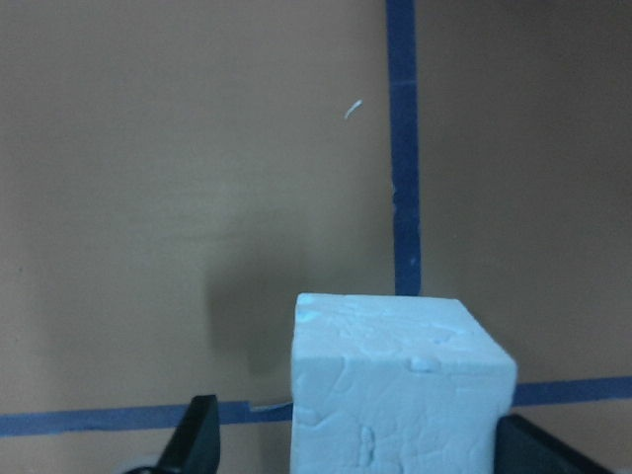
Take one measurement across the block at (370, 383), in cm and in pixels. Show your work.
Actual span ~ 6.2 cm
Edges: (291, 383), (515, 385)
Apparent span = sqrt((515 - 291)**2 + (385 - 383)**2) = 224 px
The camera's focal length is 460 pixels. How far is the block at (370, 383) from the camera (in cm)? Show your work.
Distance = focal length * actual span / apparent span = 460 * 6.2 / 224 = 12.7 cm
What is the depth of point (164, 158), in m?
0.165
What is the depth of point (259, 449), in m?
0.187
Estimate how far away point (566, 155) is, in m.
0.166
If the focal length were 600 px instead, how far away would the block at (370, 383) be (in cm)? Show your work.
Distance = focal length * actual span / apparent span = 600 * 6.2 / 224 = 16.6 cm
